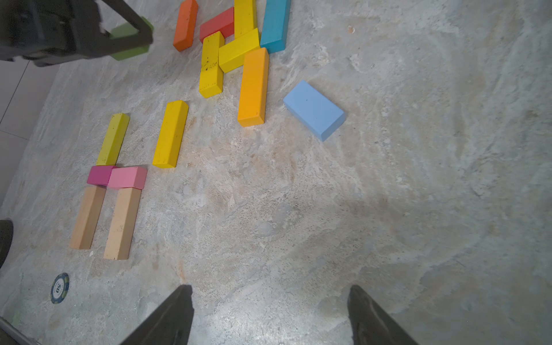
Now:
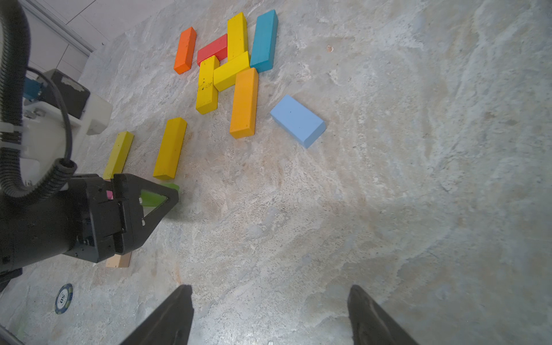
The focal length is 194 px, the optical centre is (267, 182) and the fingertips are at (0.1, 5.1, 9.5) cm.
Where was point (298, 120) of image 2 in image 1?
[314, 110]
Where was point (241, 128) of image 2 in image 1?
[251, 116]
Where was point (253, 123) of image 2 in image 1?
[263, 110]
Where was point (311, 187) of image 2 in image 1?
[327, 183]
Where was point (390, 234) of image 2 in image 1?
[413, 239]
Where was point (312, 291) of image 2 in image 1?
[326, 295]
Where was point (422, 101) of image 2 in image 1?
[455, 95]
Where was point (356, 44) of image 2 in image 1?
[381, 25]
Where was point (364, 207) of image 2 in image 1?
[385, 209]
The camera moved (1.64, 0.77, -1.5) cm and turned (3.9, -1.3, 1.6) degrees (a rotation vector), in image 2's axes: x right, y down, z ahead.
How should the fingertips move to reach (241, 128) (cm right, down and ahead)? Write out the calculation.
Match in image 1: (251, 116)
Lens distortion: small
Corrected for the turn = (251, 116) rotated by (-3.9, 1.3, -1.6) degrees = (254, 131)
Shift in x = 254 − 241 = 13 px
Pixels from centre = 254 − 267 = -13 px
Depth = (focal length × move right − pixels from centre × move ahead) / shift = (194 × 1.64 − (-13) × (-1.5)) / 13 = (318.16 − 19.5) / 13 = 298.66 / 13 = 23.0 cm
Right of the camera ≈ -3.1 cm
Down from the camera ≈ -5.9 cm
From the fingertips = (right, down, depth) − fingertips = (-3.1, -5.9, 23.0) − (0.1, 5.1, 9.5) = (-3.2, -11.0, 13.5) cm
Between the fingers? no
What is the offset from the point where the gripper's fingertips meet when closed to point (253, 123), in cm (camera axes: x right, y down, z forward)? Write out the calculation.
Match in image 1: (263, 110)
Lens distortion: small
Corrected for the turn = (263, 110) rotated by (-3.9, 1.3, -1.6) degrees = (266, 125)
Shift in x = 266 − 253 = 13 px
Pixels from centre = 266 − 267 = -1 px
Depth = (focal length × move right − pixels from centre × move ahead) / shift = (194 × 1.64 − (-1) × (-1.5)) / 13 = (318.16 − 1.5) / 13 = 316.66 / 13 = 24.4 cm
Right of the camera ≈ -1.8 cm
Down from the camera ≈ -6.9 cm
From the fingertips = (right, down, depth) − fingertips = (-1.8, -6.9, 24.4) − (0.1, 5.1, 9.5) = (-1.9, -12.0, 14.9) cm
Between the fingers? no
